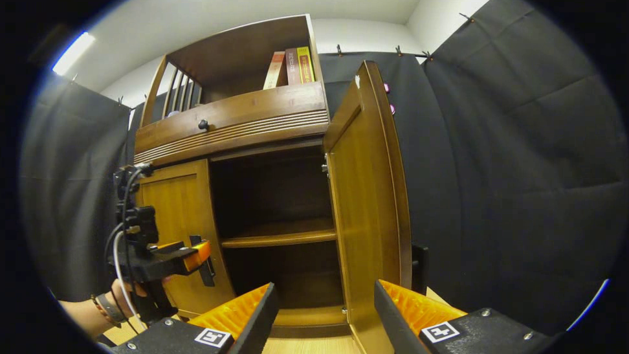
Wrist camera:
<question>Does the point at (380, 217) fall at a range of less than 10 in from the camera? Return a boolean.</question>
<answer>True</answer>
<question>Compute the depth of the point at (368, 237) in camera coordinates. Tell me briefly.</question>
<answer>8.1 in.</answer>
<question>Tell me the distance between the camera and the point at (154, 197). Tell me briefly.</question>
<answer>17.4 in.</answer>
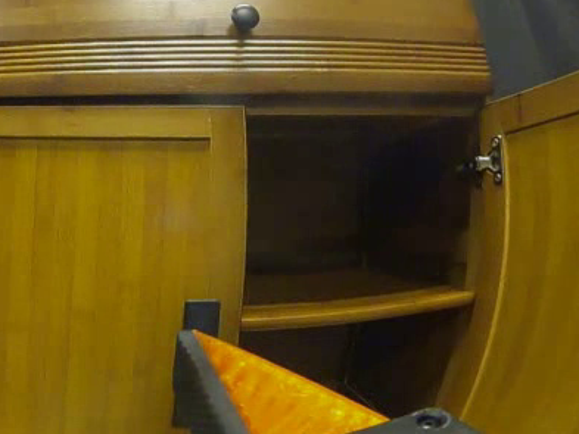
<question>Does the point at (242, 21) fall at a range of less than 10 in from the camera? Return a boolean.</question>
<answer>False</answer>
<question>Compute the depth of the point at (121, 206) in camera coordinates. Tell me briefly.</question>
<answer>14.7 in.</answer>
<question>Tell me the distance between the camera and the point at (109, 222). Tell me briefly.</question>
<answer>14.7 in.</answer>
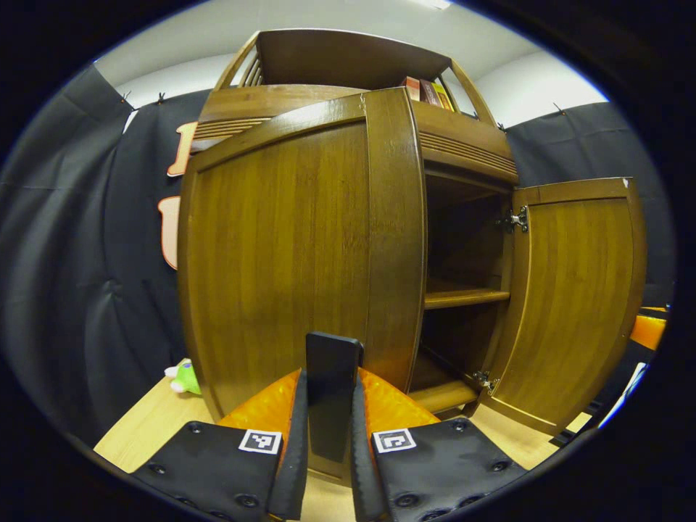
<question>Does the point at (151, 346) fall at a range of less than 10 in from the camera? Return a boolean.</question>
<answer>False</answer>
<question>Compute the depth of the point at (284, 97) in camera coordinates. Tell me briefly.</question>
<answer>10.0 in.</answer>
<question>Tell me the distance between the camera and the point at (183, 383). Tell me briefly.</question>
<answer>15.7 in.</answer>
